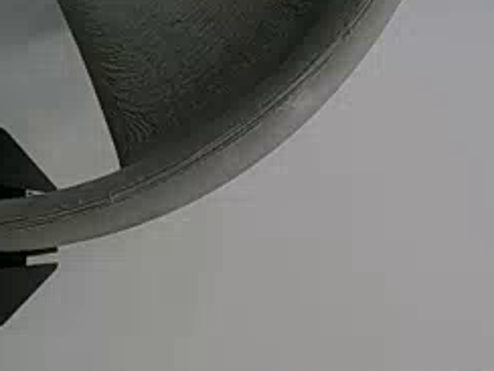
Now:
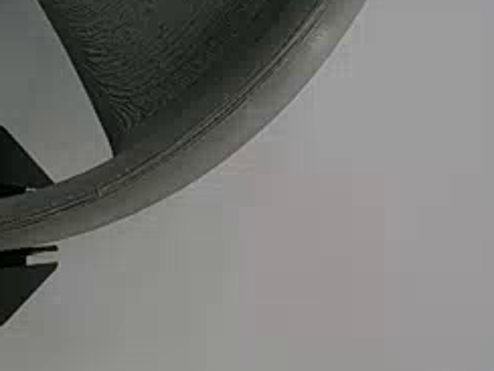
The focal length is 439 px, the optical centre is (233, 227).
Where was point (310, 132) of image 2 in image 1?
[272, 203]
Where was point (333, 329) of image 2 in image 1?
[265, 361]
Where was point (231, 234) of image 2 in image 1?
[199, 268]
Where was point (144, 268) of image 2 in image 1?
[126, 283]
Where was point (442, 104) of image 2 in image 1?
[373, 200]
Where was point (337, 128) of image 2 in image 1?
[292, 203]
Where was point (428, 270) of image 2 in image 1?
[347, 327]
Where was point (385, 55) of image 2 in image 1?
[336, 157]
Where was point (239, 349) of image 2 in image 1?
[188, 364]
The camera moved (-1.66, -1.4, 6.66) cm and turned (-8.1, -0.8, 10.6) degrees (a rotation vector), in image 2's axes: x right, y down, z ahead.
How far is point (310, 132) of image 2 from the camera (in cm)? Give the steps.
In image 1: (272, 203)
Lens distortion: small
Corrected for the turn = (272, 203) rotated by (8.1, 0.8, -10.6) degrees = (268, 133)
Shift in x = 268 − 310 = -42 px
Pixels from centre = 268 − 233 = 35 px
Depth = (focal length × move right − pixels from centre × move ahead) / shift = (439 × (-1.66) − 35 × 6.66) / (-42) = (-728.74 − 233.1) / (-42) = -961.84 / (-42) = 22.9 cm
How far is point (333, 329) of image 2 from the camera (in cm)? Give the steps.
In image 1: (265, 361)
Lens distortion: small
Corrected for the turn = (265, 361) rotated by (8.1, 0.8, -10.6) degrees = (288, 288)
Shift in x = 288 − 333 = -45 px
Pixels from centre = 288 − 233 = 55 px
Depth = (focal length × move right − pixels from centre × move ahead) / shift = (439 × (-1.66) − 55 × 6.66) / (-45) = (-728.74 − 366.3) / (-45) = -1095.04 / (-45) = 24.3 cm
